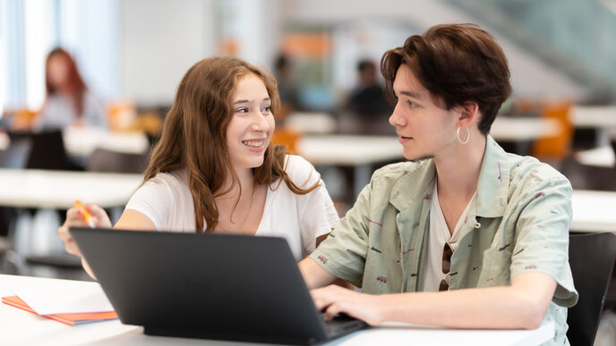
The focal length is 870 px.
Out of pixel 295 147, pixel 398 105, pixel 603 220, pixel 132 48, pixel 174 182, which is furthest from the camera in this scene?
pixel 132 48

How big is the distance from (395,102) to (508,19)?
11.6 meters

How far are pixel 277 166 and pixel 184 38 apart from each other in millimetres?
10749

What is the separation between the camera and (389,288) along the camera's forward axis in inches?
76.3

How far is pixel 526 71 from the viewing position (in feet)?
44.7

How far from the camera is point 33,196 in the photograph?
3555mm

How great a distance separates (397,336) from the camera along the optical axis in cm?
150

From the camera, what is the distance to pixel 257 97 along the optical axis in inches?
84.7

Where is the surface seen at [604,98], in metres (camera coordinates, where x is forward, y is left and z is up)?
(12.70, -4.33, 1.08)

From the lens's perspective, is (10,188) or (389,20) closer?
(10,188)

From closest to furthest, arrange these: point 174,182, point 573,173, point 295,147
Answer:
point 174,182
point 573,173
point 295,147

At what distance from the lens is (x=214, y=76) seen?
7.02ft

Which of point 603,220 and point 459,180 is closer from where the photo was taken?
point 459,180

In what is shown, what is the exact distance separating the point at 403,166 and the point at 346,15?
12.6 meters

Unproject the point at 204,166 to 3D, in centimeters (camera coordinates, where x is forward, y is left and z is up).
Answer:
(217, 26, 2)

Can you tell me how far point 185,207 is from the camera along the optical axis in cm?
218

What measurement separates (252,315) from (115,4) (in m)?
11.2

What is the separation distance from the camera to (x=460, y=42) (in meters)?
1.75

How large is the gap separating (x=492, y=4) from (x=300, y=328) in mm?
12216

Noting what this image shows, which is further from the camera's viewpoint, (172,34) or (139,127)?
(172,34)

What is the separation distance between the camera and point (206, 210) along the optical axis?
2178 mm

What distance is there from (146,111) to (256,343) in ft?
24.5

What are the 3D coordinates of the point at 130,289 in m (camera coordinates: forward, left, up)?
(1.48, 0.30, -0.20)
